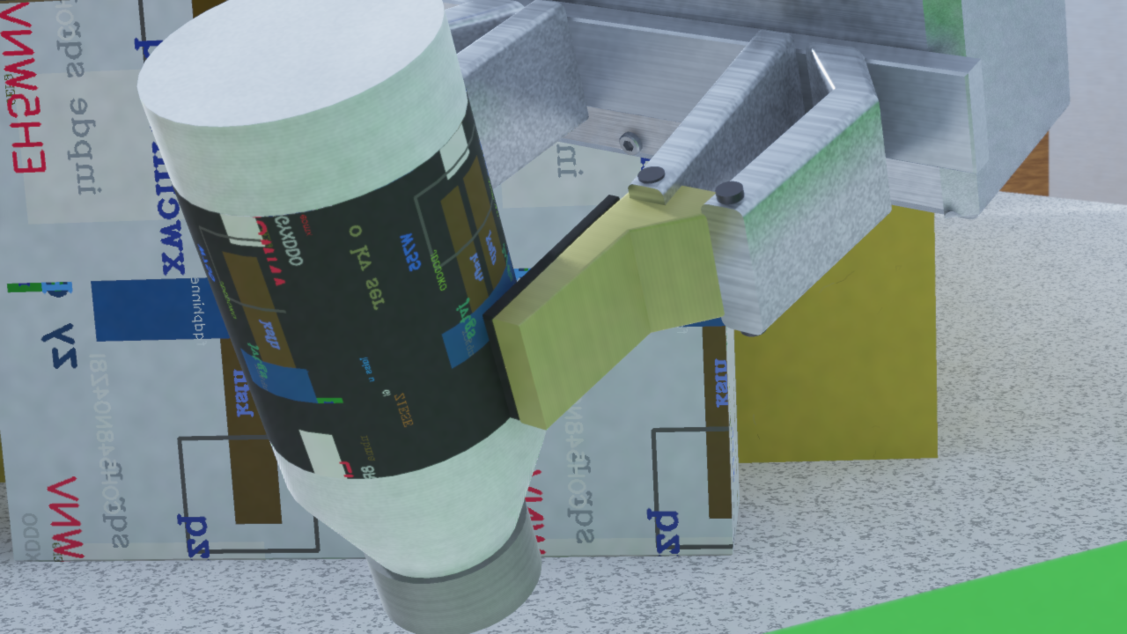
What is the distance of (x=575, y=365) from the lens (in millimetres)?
296

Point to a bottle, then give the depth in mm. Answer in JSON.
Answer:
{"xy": [359, 283], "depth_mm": 273}

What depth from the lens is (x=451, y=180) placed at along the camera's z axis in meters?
0.275

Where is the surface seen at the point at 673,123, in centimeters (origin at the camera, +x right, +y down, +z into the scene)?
(2.2, -3.9, 37.4)

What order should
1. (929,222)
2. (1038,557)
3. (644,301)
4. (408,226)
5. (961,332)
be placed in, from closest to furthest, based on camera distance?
(408,226)
(644,301)
(1038,557)
(929,222)
(961,332)

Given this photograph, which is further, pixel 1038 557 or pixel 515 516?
pixel 1038 557

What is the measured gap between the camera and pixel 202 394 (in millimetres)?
560

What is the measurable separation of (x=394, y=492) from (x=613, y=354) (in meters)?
0.042

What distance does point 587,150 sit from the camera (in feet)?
1.744

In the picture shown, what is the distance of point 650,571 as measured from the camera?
539 mm

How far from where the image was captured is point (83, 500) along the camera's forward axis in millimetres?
571

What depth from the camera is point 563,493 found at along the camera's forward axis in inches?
21.70

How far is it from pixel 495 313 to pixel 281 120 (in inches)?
1.94

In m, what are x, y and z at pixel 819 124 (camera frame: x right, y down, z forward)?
(0.042, -0.032, 0.309)

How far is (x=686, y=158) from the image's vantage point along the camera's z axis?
30.7cm

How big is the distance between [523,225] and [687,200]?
23.8 centimetres

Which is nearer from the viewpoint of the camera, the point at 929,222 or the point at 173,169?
the point at 173,169

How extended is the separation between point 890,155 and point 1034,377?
17.58 inches
